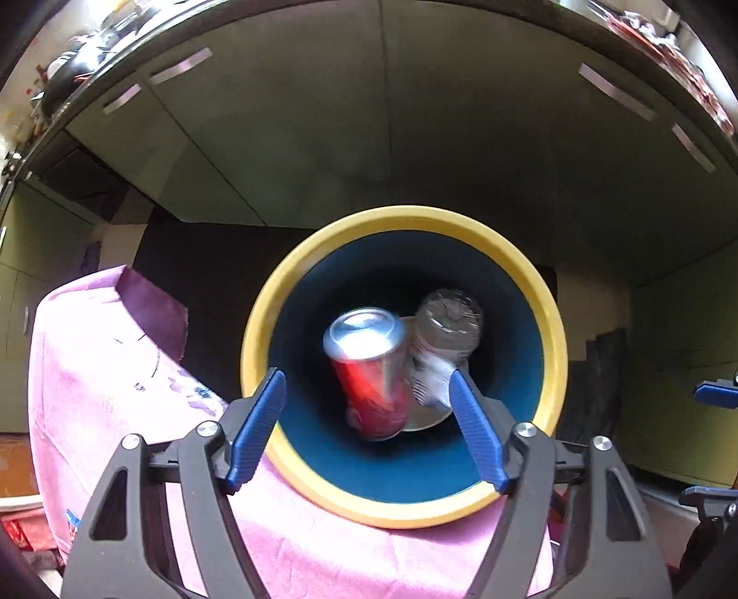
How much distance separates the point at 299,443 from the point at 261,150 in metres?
0.530

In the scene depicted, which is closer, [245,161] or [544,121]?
[544,121]

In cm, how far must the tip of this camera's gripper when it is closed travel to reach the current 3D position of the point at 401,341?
6.7

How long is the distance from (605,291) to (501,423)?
1125mm

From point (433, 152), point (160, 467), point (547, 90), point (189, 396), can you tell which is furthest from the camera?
point (433, 152)

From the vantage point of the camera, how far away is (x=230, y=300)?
868mm

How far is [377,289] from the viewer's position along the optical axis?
270mm

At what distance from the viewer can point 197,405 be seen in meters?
0.197

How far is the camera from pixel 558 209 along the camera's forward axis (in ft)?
1.551

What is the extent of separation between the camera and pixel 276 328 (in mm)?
208

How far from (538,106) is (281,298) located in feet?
1.306

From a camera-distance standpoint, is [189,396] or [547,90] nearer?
[189,396]

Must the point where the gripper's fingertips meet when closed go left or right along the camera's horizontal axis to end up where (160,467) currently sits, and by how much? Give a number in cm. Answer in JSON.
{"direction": "left", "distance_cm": 6.2}

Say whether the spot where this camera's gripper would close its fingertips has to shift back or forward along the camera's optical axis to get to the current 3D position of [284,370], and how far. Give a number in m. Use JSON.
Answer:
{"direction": "forward", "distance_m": 0.087}

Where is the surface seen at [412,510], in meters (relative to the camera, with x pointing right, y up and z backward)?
(0.032, -0.146, -0.157)

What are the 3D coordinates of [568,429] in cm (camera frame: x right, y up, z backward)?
(70.5, -44.4, -72.9)

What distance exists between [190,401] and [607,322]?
1202mm

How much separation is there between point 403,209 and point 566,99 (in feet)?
1.004

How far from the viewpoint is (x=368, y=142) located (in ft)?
1.417

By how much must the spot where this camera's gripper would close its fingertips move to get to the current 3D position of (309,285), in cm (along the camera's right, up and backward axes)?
(-4.4, 4.8, -8.9)

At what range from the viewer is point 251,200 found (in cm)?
70.9

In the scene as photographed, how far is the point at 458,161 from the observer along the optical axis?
43.2cm

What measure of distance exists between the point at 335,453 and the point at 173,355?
397 millimetres

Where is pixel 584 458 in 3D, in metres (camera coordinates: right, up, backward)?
(0.068, -0.049, -0.058)

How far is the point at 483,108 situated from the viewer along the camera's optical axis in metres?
0.302

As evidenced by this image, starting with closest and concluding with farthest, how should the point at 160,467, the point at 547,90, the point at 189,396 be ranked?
the point at 160,467
the point at 189,396
the point at 547,90

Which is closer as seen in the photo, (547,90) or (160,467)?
(160,467)
